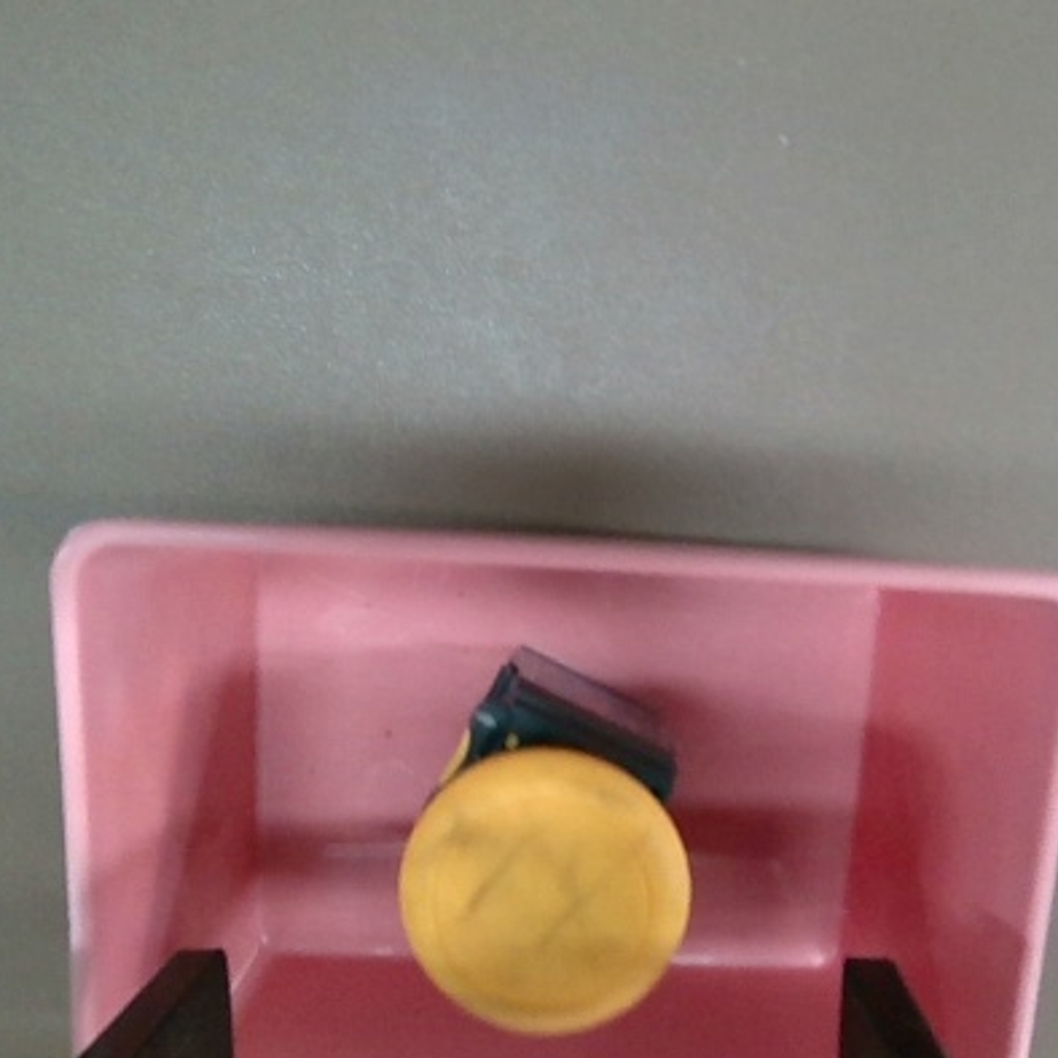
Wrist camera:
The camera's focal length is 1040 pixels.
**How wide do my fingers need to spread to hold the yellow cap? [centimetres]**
Edge to edge, the yellow cap spans 3.8 cm.

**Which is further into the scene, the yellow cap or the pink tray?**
In terms of distance to the camera, between the yellow cap and the pink tray the larger belongs to the pink tray.

